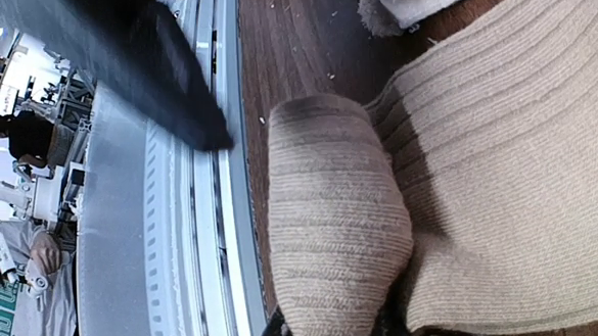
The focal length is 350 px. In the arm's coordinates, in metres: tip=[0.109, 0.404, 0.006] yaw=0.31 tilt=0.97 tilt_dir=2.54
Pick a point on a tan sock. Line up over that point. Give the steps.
Tan sock: at (511, 168)
Spot straight below the gripper: (351, 305)
Offset right in the picture ≈ 0.051 m
Offset up in the picture ≈ 0.036 m
Picture right, in the arm's axes = (cos(yaw), sin(yaw)) = (cos(0.31), sin(0.31)) = (0.952, 0.305)
Picture up, in the arm's axes = (-sin(yaw), cos(yaw)) = (-0.305, 0.952)
Move = offset right · picture right + offset up · picture up = 0.051 · (0.952, 0.305) + 0.036 · (-0.305, 0.952) = (0.038, 0.050) m
Target = tip + move = (0.109, 0.404) + (0.038, 0.050) = (0.147, 0.454) m
Length of the move = √(0.038² + 0.050²) = 0.063 m
Lined up before the move (within 0.02 m)? 0.063 ≥ 0.02, so no
